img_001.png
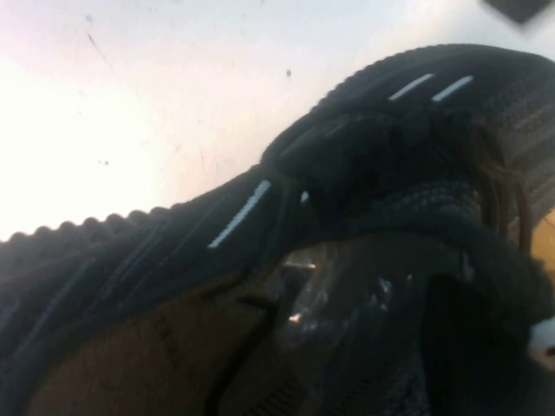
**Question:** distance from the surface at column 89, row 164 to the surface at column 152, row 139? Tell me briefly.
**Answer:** About 0.040 m.

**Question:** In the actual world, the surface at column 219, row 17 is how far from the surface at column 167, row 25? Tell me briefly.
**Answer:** About 0.035 m apart.

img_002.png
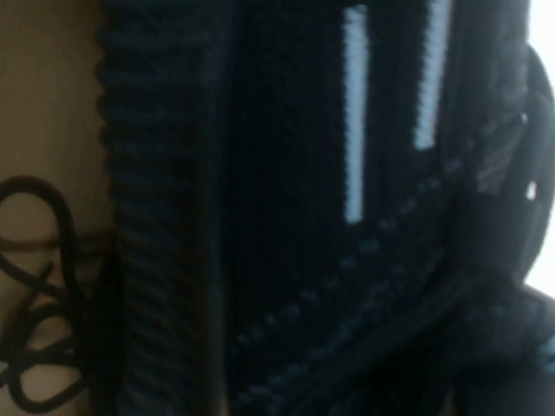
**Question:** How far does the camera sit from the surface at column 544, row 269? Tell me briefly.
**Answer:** Somewhere near 0.407 m.

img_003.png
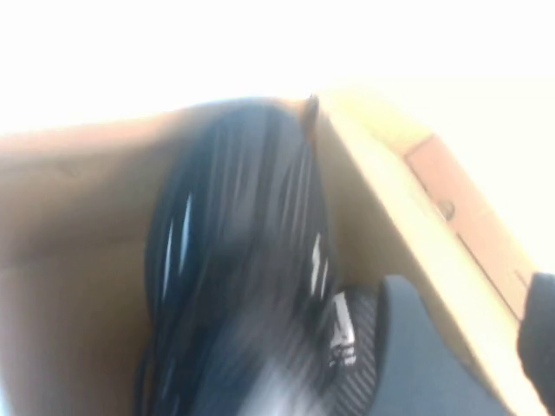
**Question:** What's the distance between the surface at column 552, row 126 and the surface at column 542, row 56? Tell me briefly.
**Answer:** I get 0.057 m.

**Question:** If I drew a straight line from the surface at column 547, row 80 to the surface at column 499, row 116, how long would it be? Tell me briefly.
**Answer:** ~0.050 m

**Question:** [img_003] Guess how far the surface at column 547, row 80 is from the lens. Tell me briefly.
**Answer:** Estimated at 0.431 m.

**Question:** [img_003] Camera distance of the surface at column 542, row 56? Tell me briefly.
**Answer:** Roughly 0.430 m from the viewpoint.

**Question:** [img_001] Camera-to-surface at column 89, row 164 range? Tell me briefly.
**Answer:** It's roughly 0.312 m from the lens.

